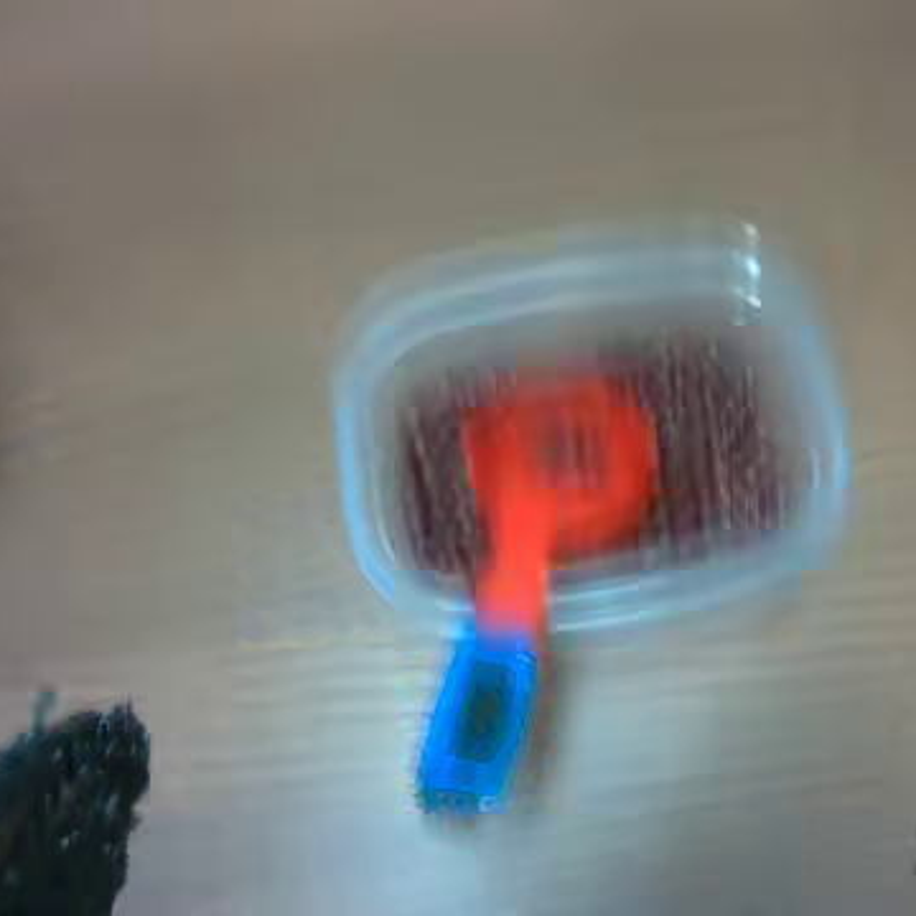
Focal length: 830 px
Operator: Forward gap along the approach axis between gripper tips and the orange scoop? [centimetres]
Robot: Approximately 20 cm.
